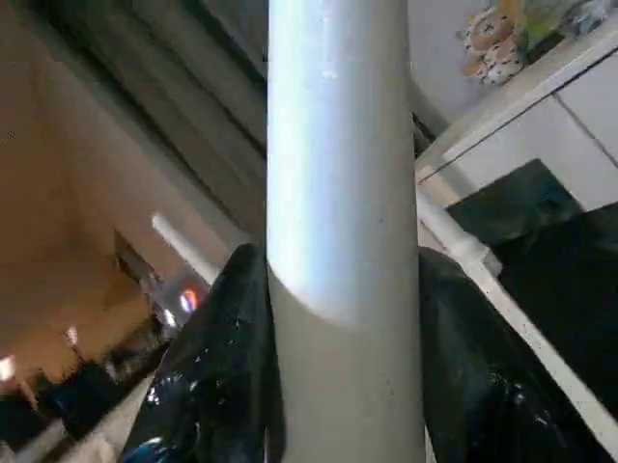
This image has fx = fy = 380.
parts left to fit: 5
Question: Estimate the distance that separates the spot at <447, 378> and the spot @ <344, 193>. Measure in meters. Digits only.
Answer: 0.045

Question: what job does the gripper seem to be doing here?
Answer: handling a white pole, maybe for assembly

Question: Distance, the spot at <415, 418> to the spot at <360, 392>, in meters? Digits only.
Answer: 0.015

Question: How far off is the spot @ <344, 193> from whoever took this picture, in meters? Digits only.
Answer: 0.087

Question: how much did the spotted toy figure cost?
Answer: can't tell from the photo

Question: Along the viewing direction, how far away is the spot at <371, 127>, in meters? Digits only.
Answer: 0.089

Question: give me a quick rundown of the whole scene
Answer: A smooth white cylindrical pole runs up the middle of the view, with shiny black gripper parts on either side of it. The room behind is tilted, with white surfaces and a small spotted toy figure at upper right. The left side is blurry, with warm orange-brown tones and a few bright lights.

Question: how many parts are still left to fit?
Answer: 5 parts

